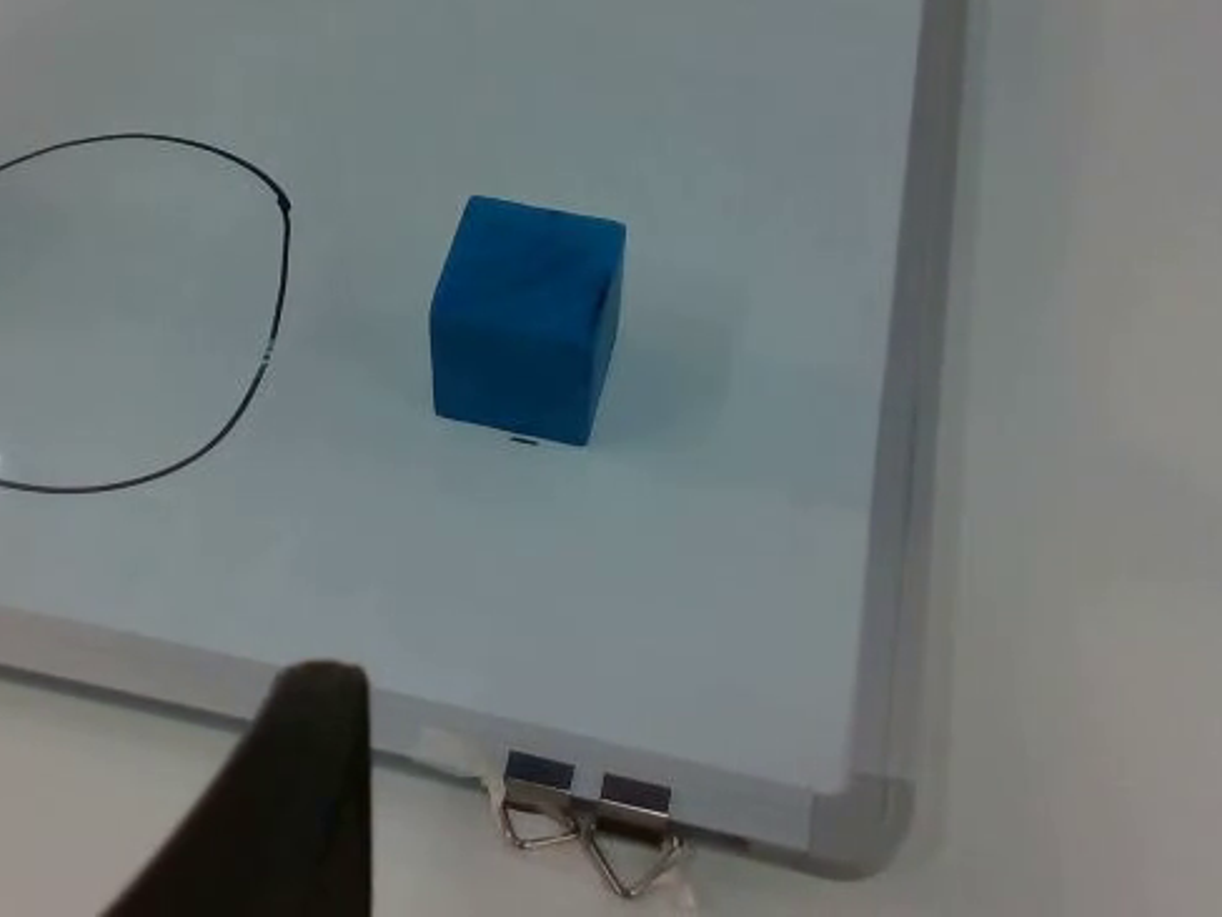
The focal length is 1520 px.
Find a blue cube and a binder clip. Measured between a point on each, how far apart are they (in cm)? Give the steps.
Blue cube: pixel (529, 319), depth ≈ 42.2 cm
Binder clip: pixel (587, 828), depth ≈ 38.2 cm
Difference in the image plane ≈ 12.9 cm
Depth difference = 42.2 - 38.2 = 4.0 cm
Total distance = √(difference in the image plane² + depth difference²) = √(12.9² + 4.0²) = 13.5 cm
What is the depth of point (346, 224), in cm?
52.0
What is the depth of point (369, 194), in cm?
53.0
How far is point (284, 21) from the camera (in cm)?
59.6
